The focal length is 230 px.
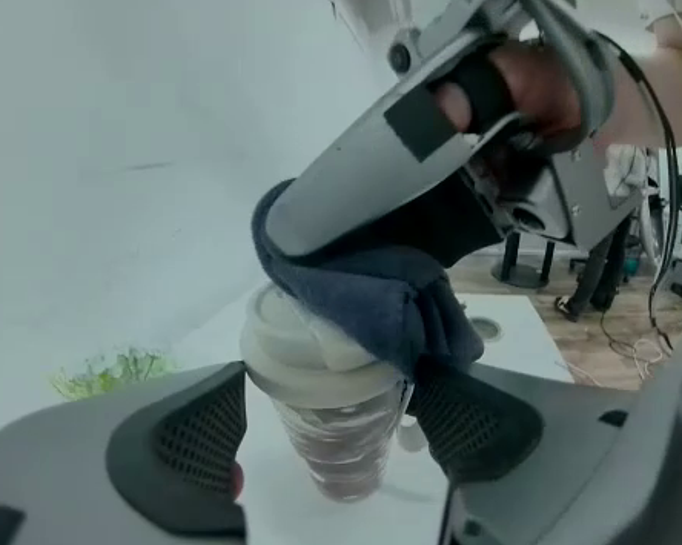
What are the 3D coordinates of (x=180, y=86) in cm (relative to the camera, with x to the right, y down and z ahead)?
(-32.2, -37.3, 31.9)

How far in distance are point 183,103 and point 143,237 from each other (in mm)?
287

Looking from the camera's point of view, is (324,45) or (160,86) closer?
(160,86)

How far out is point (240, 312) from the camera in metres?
0.440

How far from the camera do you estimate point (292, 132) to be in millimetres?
723

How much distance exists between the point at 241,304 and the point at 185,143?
1.172ft

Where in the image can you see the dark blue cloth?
(377,284)

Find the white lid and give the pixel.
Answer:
(294, 341)

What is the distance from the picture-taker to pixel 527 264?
6.687ft

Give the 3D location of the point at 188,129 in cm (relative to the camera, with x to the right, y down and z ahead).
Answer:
(-31.0, -28.8, 36.3)

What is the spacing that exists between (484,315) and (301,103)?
921 millimetres

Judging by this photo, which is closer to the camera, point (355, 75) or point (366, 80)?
point (355, 75)

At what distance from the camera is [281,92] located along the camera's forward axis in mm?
637

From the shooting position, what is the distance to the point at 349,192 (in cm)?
8.5

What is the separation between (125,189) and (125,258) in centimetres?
11.5

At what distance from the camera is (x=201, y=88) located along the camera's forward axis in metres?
0.367

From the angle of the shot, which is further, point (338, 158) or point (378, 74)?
point (378, 74)

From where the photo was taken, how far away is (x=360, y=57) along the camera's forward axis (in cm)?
148.7

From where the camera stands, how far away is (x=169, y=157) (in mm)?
339

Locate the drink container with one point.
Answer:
(338, 452)
